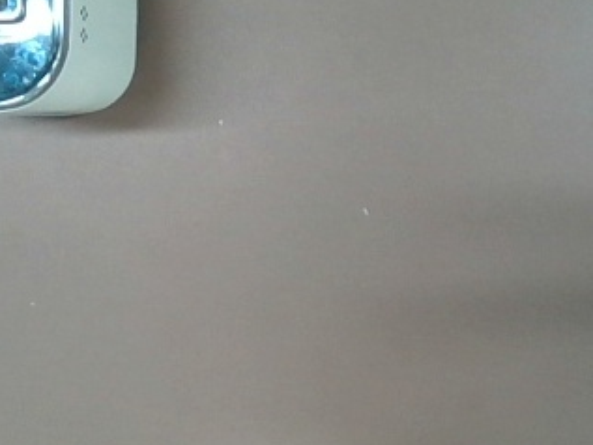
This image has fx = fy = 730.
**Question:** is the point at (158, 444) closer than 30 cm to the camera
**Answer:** No

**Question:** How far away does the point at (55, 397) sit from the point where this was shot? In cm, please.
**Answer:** About 63.5 cm from the camera.

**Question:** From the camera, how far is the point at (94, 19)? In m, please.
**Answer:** I'd say 0.467 m.

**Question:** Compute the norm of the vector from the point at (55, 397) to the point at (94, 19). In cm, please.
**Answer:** About 34.1 cm, straight-line.

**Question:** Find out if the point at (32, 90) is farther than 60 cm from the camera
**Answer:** No

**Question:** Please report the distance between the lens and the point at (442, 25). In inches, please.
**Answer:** Looks like 22.7 in.

